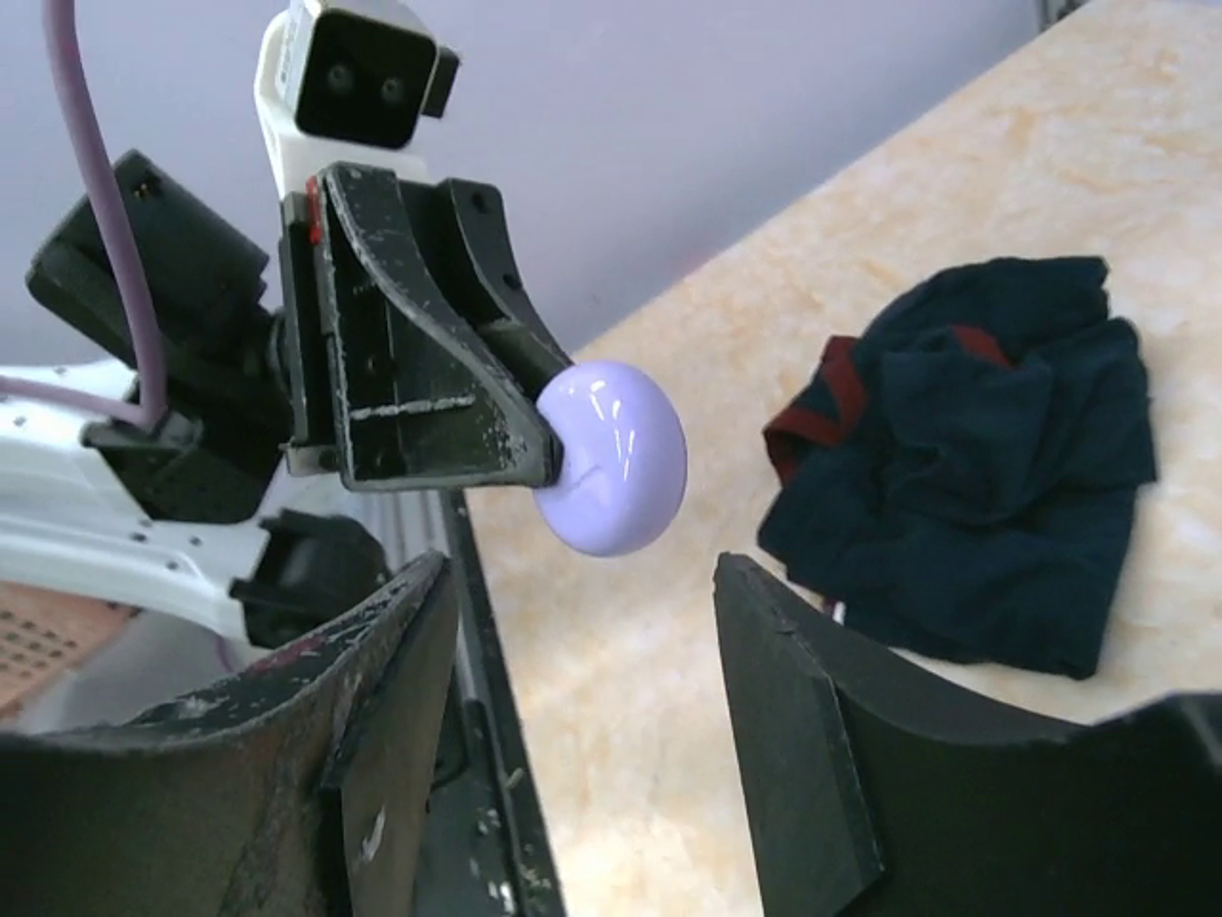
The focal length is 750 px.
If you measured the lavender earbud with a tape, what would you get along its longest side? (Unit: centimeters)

4.7 cm

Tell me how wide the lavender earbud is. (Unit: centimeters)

3.0 cm

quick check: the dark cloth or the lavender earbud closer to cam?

The lavender earbud

